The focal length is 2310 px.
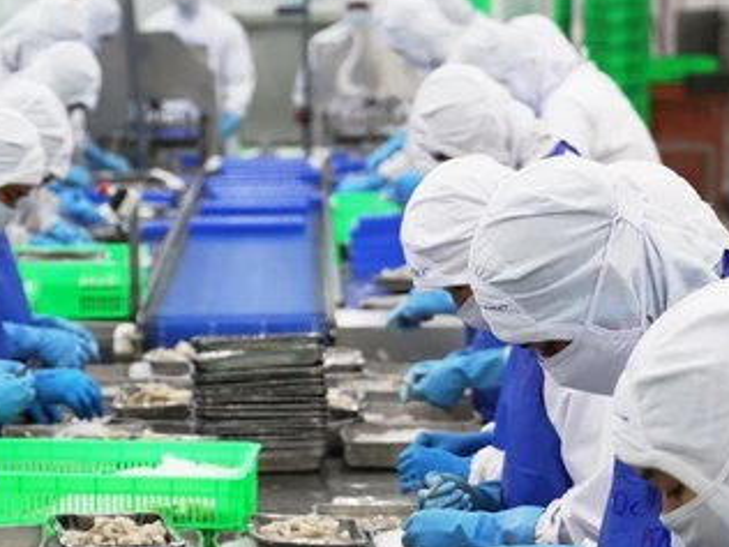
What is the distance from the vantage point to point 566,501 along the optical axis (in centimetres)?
379

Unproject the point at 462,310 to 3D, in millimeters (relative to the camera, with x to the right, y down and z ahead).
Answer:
(185, 71, 4430)

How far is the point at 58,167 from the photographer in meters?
6.99

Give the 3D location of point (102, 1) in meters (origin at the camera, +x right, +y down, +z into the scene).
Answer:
(-1.20, -1.24, 10.59)

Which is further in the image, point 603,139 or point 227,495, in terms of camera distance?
point 603,139

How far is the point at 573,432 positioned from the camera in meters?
3.97

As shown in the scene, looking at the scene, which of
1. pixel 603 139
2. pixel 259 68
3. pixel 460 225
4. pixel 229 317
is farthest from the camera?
pixel 259 68

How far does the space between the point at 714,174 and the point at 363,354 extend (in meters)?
11.0

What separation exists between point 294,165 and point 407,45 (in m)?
0.82

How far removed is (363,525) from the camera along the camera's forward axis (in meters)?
4.50

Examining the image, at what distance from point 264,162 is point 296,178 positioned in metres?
0.76

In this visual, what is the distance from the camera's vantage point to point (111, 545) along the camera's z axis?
4.11 m

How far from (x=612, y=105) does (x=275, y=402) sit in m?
3.44

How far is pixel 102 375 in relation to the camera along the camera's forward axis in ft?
20.8

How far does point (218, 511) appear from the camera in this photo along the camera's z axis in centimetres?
442

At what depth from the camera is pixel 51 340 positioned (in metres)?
6.07

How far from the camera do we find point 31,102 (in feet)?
22.3

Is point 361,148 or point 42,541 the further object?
point 361,148

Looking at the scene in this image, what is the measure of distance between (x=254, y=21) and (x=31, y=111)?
8.69 m

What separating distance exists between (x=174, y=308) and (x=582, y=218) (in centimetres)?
348

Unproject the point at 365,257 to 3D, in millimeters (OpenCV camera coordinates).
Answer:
(3, -54, 7807)

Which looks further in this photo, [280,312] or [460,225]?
[280,312]

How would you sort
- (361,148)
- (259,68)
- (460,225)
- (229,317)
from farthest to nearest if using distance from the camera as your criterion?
(259,68)
(361,148)
(229,317)
(460,225)
